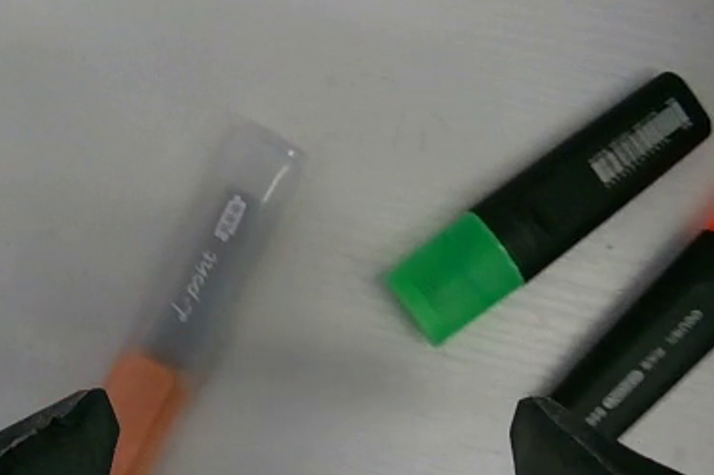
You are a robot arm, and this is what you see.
The axial distance from the jaws to the orange-capped marker at 701,294 is 6 centimetres.
Straight-line range from the fingertips to the green-capped marker at 550,205: 10 centimetres.
Measured against the claw, the orange-capped marker at 701,294 lies right.
